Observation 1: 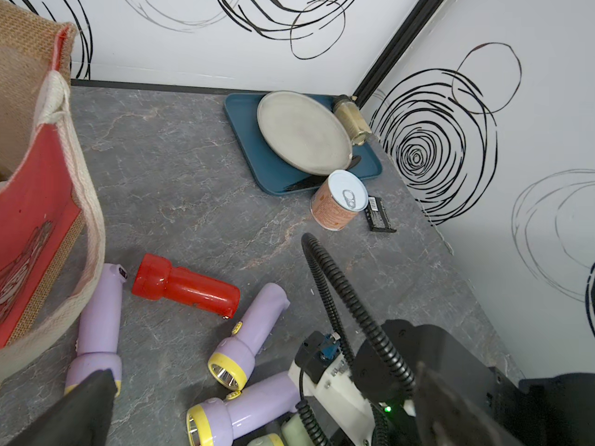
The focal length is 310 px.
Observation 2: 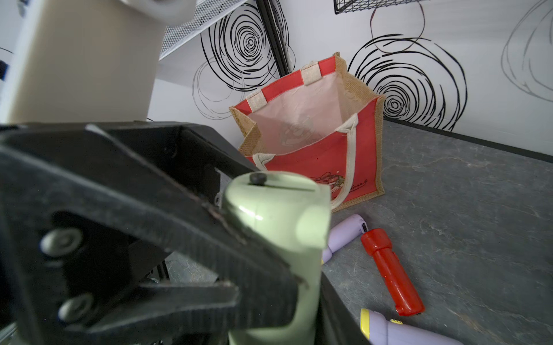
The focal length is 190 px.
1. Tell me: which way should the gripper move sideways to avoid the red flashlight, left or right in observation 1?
Right.
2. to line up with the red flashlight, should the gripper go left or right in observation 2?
Right.
